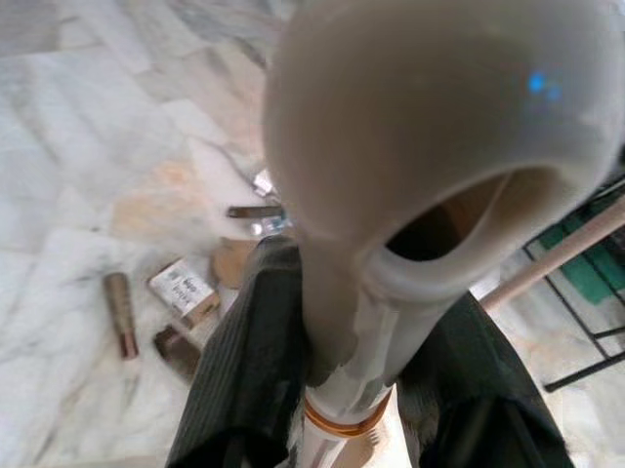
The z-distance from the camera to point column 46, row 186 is 0.80 m.
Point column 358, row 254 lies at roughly 0.06 m from the camera.
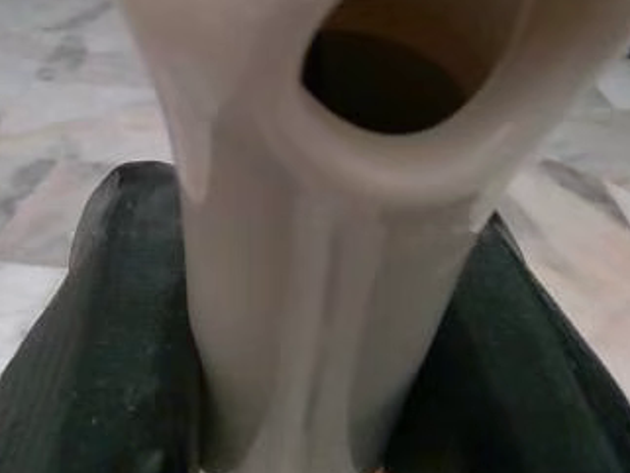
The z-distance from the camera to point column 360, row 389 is 0.07 m.
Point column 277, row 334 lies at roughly 0.06 m from the camera.
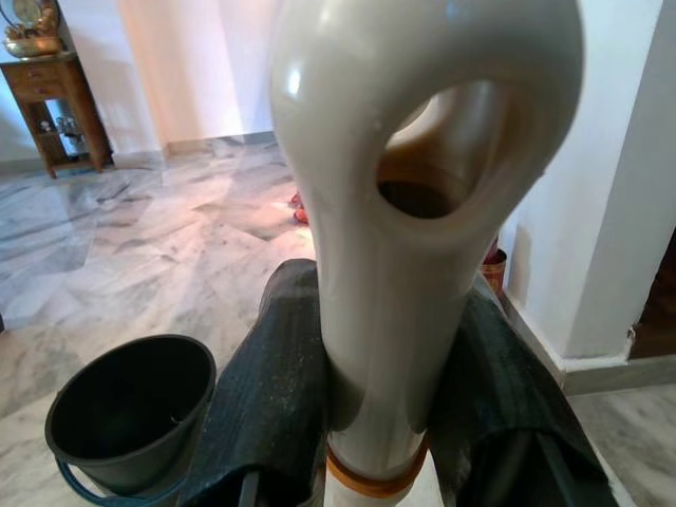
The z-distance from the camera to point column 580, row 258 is 0.84 m.
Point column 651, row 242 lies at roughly 0.79 m from the camera.
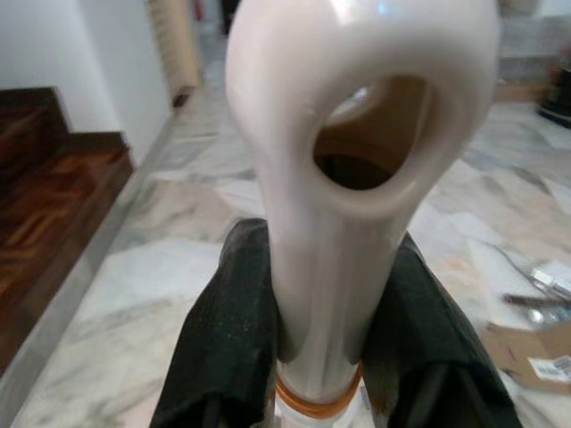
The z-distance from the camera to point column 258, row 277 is 0.07 m.
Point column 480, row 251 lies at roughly 1.09 m from the camera.
